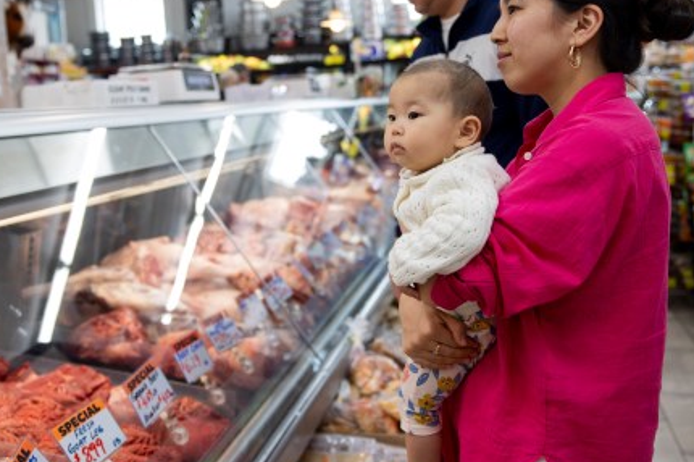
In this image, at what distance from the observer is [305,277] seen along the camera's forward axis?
324 centimetres

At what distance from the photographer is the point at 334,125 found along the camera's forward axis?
475 centimetres

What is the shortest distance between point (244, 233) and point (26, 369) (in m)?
1.35

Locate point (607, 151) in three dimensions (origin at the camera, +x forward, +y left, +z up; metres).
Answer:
(1.12, -0.39, 0.12)

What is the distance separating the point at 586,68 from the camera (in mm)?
1256

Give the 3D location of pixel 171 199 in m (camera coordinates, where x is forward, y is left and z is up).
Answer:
(3.13, 0.74, 0.13)

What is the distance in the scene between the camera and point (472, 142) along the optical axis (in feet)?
4.69

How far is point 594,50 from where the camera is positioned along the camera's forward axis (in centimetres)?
125

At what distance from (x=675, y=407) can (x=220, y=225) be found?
2.91 m

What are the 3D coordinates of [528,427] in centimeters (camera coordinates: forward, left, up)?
(126, -30, -32)

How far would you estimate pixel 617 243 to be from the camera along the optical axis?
118 cm

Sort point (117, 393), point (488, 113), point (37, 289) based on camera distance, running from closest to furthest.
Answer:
point (488, 113), point (117, 393), point (37, 289)

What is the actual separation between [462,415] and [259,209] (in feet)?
7.90

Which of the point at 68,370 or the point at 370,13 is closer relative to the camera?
the point at 68,370

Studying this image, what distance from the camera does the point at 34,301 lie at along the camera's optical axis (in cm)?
238

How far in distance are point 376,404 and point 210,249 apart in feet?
2.91

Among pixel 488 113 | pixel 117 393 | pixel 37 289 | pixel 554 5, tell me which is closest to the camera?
pixel 554 5

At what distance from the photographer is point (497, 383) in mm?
1305

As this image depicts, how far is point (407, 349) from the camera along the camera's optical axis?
138cm

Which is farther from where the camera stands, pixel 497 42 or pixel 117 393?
pixel 117 393

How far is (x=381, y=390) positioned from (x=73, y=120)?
64.9 inches

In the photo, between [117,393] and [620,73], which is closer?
[620,73]

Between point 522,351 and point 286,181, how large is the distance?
296cm
